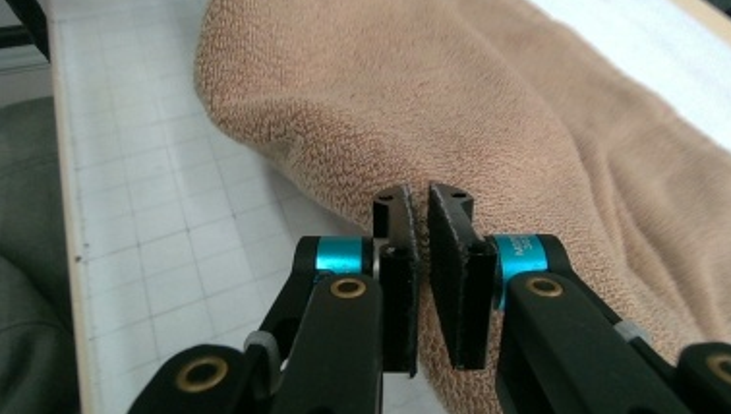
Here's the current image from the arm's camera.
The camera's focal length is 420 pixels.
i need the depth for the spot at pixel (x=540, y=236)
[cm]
The spot at pixel (x=540, y=236) sits about 8.4 cm away.

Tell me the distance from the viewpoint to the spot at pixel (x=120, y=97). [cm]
Roughly 25.8 cm from the viewpoint.

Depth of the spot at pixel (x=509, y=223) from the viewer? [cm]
Estimated at 14.8 cm.

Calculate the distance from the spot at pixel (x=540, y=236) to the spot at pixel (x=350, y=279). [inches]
That's roughly 1.6 in.

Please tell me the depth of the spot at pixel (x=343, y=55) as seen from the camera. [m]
I'd say 0.197 m.

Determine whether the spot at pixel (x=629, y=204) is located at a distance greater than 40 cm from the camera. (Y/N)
N.

